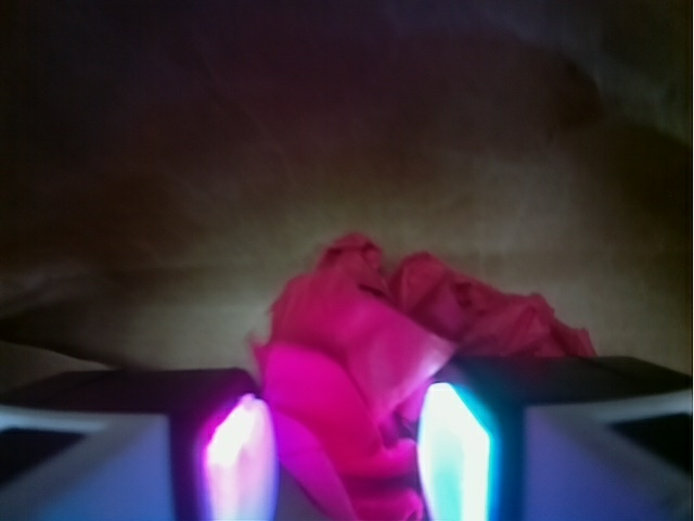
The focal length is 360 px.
Determine whether pixel (x=128, y=198) is positioned at a distance of less than 0.07 m from the camera.
No.
From this vantage point, how far off is pixel (x=226, y=245)? Reply in plain English.
In camera coordinates, pixel (x=226, y=245) has a depth of 0.092 m.
Find the depth of pixel (x=202, y=195). Reply in plain English.
By my estimate, pixel (x=202, y=195) is 0.091 m from the camera.
What's the camera's distance to pixel (x=535, y=147)? Reply in plain English.
Measured from the camera, pixel (x=535, y=147) is 0.088 m away.
